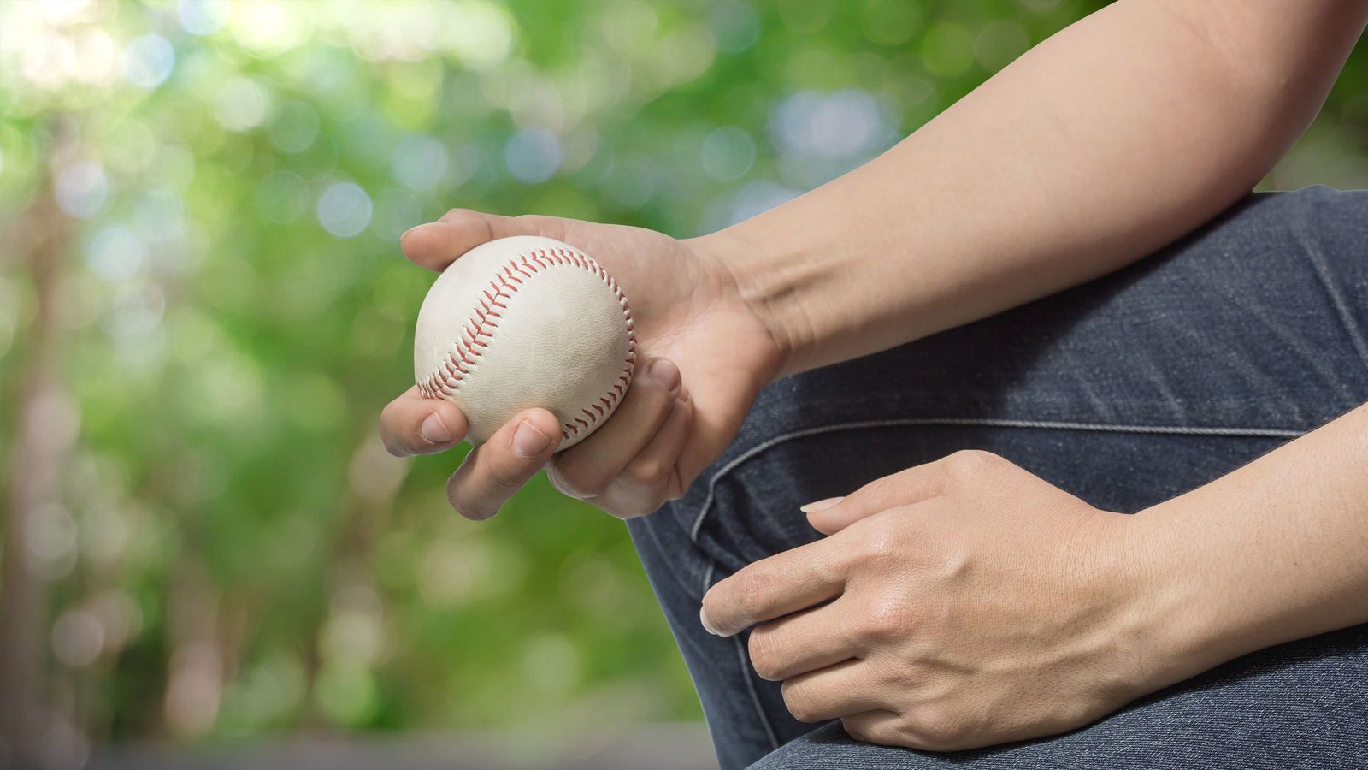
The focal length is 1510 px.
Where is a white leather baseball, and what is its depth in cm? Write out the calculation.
Position in the image: (526, 337)
Endpoints: (419, 323), (635, 348)
Span in pixels = sqrt((635 - 419)**2 + (348 - 323)**2) = 217 px
Actual span ~ 7.3 cm
Distance from the camera = focal length * actual span / span in pixels = 1510 * 7.3 / 217 = 50.8 cm
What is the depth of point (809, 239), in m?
0.554
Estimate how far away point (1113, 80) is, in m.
0.554
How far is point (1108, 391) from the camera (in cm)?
52.1
